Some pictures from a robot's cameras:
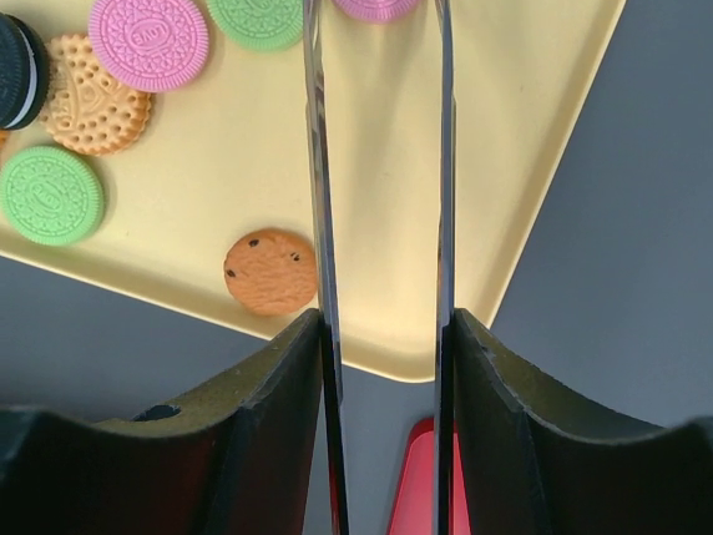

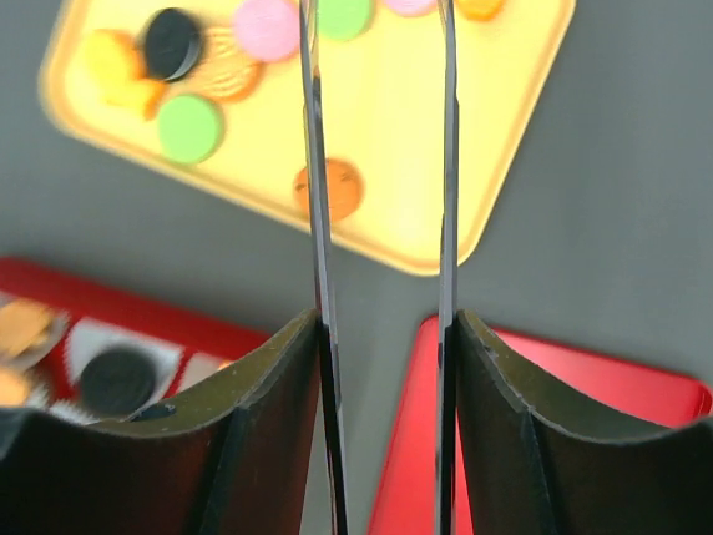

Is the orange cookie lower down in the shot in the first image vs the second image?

yes

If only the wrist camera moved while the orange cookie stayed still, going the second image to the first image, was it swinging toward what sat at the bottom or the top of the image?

the top

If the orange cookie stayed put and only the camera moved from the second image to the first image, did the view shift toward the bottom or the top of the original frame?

the top

